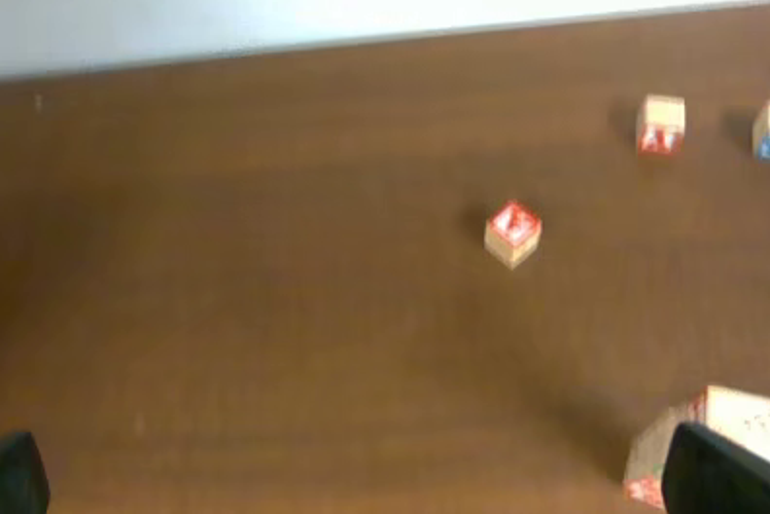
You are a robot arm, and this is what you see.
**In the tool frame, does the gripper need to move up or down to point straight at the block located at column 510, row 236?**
It's down.

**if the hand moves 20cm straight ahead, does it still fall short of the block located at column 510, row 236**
Yes.

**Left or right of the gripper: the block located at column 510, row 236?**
My answer: right.

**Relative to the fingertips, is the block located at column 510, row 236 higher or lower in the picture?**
In the picture, the block located at column 510, row 236 appears higher than the fingertips.

